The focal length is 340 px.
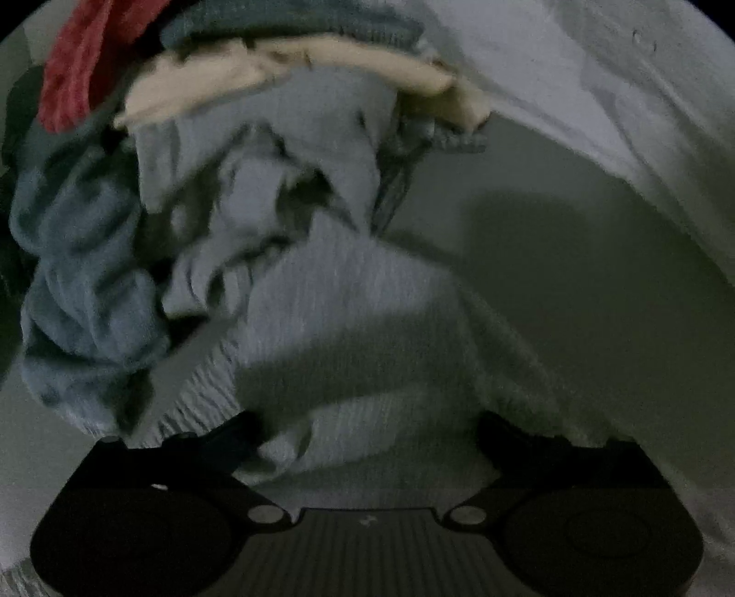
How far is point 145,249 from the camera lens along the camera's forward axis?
0.573 ft

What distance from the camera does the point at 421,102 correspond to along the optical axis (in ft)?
0.920

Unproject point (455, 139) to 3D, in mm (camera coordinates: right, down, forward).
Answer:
(77, -159, 259)

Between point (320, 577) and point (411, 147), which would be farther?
point (411, 147)

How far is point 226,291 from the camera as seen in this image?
17.7cm

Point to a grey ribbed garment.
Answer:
(348,331)

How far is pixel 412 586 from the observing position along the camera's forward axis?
0.133ft

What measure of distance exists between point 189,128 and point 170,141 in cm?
1.5

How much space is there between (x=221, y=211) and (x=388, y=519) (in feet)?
0.632

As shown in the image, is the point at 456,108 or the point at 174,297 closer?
the point at 174,297

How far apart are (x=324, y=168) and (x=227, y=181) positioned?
0.200 feet

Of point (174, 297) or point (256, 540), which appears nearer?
point (256, 540)

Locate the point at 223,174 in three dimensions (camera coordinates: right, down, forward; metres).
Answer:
(-0.088, -0.091, 0.183)

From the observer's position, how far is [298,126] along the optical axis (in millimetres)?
188

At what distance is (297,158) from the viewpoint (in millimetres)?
193

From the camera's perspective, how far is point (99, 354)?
0.157 metres

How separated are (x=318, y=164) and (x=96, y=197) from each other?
14.4 centimetres

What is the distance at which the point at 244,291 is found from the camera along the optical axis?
175 millimetres
